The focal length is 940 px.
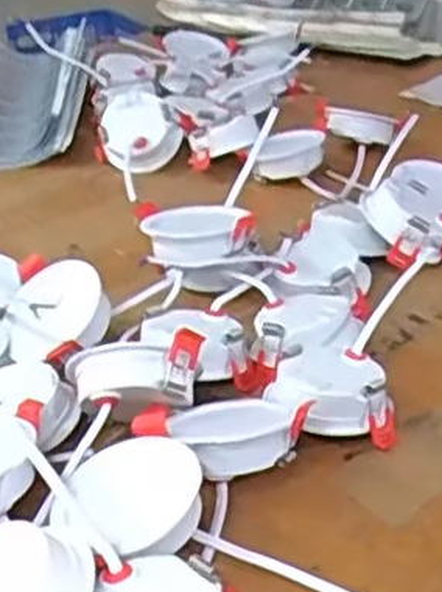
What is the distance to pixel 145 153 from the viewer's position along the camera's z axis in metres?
0.82

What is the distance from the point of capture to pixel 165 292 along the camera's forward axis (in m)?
0.64

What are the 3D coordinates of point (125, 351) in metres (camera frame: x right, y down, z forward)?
(-0.049, 0.029, 0.498)

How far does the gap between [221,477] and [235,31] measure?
29.83 inches

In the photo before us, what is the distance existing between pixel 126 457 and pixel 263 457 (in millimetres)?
67

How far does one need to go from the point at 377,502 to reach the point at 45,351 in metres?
0.22

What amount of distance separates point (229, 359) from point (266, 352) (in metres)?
0.03

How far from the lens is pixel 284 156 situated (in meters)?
0.80

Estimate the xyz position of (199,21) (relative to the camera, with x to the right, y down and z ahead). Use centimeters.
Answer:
(-2.1, -31.2, 113.2)

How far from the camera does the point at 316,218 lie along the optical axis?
69.3cm

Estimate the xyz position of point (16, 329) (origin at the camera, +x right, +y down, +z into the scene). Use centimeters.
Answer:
(-12.3, 2.2, 59.2)

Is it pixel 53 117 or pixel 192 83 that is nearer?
pixel 53 117

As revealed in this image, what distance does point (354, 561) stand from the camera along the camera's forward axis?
43.7 centimetres

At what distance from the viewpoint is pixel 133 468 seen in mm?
456

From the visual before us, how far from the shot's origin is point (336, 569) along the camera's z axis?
433 millimetres

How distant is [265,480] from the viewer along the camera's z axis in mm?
480

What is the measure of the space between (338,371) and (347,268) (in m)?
0.12

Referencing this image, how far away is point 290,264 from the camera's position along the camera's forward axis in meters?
0.63

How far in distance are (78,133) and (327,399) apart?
48.8 cm
